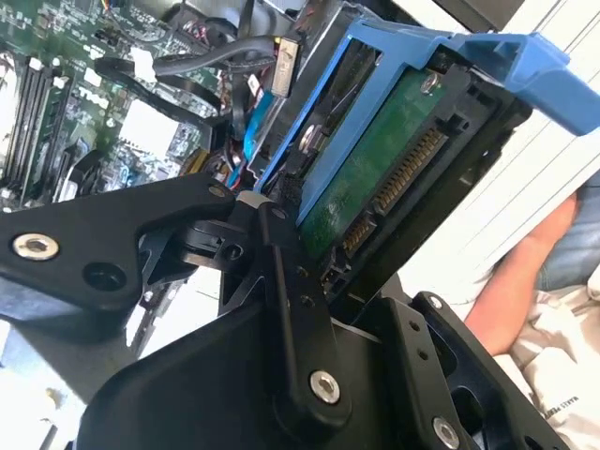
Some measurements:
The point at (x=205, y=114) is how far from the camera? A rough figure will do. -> 35 centimetres
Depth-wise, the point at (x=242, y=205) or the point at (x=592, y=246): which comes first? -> The point at (x=242, y=205)
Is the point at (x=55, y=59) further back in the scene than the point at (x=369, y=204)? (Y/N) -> Y
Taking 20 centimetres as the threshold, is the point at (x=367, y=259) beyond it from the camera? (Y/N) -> N
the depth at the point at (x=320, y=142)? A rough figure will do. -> 14 centimetres
